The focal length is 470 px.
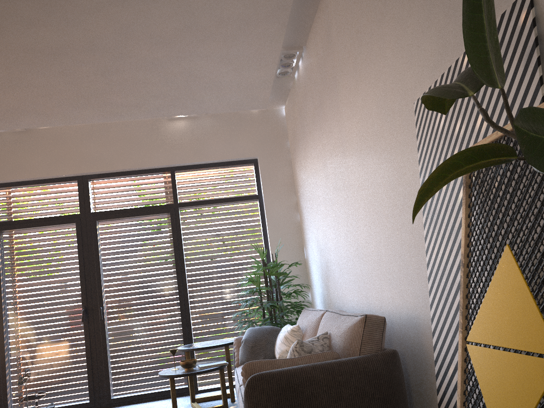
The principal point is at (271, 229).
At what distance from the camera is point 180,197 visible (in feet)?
20.4

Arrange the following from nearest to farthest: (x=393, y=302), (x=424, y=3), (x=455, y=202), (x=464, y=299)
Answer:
(x=464, y=299) → (x=455, y=202) → (x=424, y=3) → (x=393, y=302)

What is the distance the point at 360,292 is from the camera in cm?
388

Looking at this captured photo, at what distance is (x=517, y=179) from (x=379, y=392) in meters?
1.50

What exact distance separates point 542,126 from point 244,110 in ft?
19.0

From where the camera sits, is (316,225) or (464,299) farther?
(316,225)

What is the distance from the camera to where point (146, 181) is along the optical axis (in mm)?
6208

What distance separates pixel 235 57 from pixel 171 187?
221 centimetres

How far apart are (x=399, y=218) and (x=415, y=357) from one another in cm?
87

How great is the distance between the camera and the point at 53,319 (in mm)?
5836

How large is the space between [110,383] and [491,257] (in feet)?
17.1

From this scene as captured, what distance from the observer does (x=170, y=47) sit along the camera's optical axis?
4.26 m

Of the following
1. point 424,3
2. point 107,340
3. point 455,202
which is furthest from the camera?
point 107,340

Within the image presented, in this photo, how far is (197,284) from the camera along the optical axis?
20.0ft

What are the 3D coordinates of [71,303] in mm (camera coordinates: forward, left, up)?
(5885, 2502, -922)

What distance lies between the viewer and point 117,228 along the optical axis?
6.08m

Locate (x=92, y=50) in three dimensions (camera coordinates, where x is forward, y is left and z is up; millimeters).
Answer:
(4154, 1583, 1582)

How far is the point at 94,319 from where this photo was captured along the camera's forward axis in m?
5.82

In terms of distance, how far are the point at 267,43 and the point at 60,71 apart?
197 centimetres

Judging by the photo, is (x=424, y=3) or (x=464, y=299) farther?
(x=424, y=3)

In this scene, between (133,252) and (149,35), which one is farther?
(133,252)

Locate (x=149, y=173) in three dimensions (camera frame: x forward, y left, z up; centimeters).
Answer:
(618, 161, 73)

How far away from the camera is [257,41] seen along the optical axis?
4356 mm
